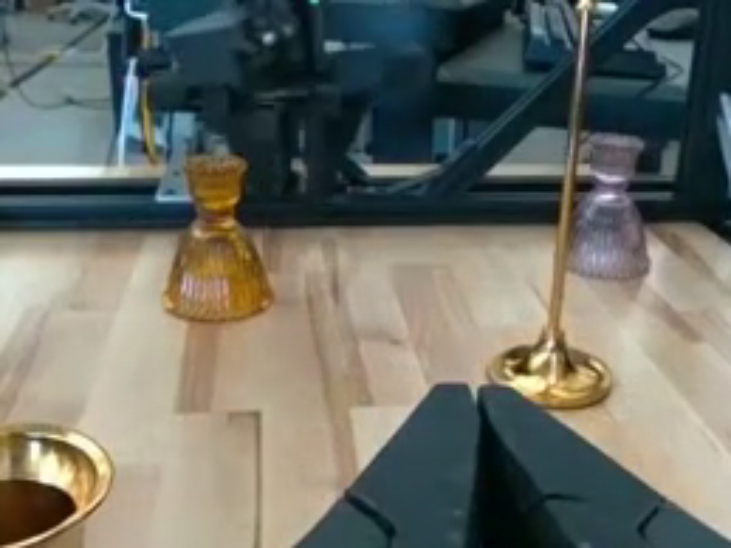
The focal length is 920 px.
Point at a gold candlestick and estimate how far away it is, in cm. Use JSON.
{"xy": [560, 377], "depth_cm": 48.9}
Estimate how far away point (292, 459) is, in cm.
42.4
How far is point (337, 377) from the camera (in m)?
0.498
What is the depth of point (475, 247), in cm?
69.4
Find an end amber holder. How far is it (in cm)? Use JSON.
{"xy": [221, 292], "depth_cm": 55.9}
